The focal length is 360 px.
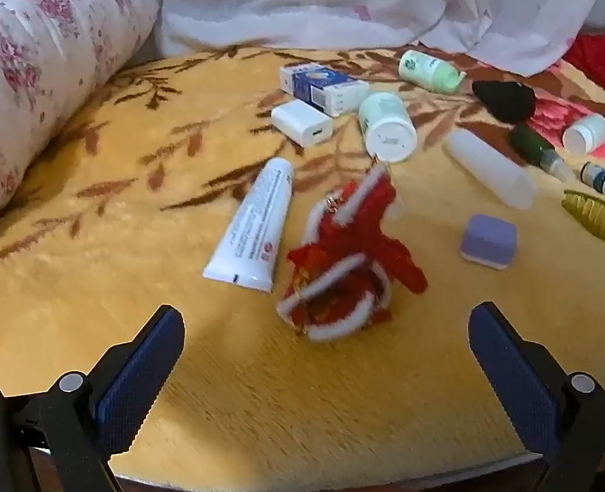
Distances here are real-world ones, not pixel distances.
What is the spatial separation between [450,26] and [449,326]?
59.8cm

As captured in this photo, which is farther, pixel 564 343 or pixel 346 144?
pixel 346 144

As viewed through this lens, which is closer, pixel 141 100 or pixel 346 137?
pixel 346 137

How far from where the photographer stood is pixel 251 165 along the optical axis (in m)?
0.307

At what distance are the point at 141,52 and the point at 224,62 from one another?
9.37 inches

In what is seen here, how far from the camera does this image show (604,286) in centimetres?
15.3

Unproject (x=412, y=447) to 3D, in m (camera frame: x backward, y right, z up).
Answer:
(-0.134, 0.046, -0.090)

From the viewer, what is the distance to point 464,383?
138 mm

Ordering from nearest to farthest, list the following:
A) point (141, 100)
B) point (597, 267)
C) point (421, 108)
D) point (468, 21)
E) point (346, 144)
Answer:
point (597, 267), point (346, 144), point (421, 108), point (141, 100), point (468, 21)

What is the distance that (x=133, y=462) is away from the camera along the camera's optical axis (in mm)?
136

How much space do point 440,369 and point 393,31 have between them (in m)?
0.599

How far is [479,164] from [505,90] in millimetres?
174

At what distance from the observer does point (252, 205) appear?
8.84 inches

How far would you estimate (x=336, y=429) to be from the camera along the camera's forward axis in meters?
0.138

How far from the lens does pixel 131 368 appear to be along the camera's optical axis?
7.9cm

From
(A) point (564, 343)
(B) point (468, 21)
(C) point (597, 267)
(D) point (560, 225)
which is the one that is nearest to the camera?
(A) point (564, 343)

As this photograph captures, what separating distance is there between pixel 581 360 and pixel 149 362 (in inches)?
7.30

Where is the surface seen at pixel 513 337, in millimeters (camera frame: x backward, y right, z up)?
(-83, 57, -27)

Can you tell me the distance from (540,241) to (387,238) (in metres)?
0.121

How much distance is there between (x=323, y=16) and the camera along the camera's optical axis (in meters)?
0.542

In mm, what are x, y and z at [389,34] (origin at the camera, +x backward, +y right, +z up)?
(-541, 152, 374)

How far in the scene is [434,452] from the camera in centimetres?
13.1

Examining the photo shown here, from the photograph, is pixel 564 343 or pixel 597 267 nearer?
pixel 564 343
